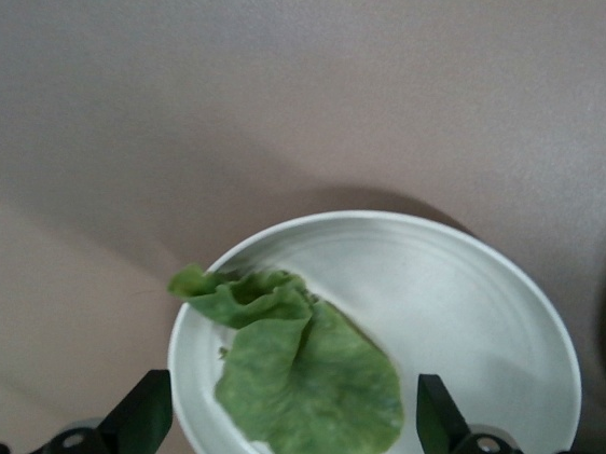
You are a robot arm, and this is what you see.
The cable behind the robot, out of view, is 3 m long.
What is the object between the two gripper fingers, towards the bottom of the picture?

It is a green, leafy piece that looks like lettuce.

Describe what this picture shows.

A green lettuce leaf lies on a round white plate on a plain greyish-brown surface, with two dark gripper fingers at the bottom edge.

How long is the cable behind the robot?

The cable is 3 m long.

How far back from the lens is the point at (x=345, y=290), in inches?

approx. 8.1 in

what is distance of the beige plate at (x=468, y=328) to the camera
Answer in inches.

approx. 7.8 in

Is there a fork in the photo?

No, there isn't one.

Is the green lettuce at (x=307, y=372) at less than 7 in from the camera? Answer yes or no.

no

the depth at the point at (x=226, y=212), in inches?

approx. 8.4 in

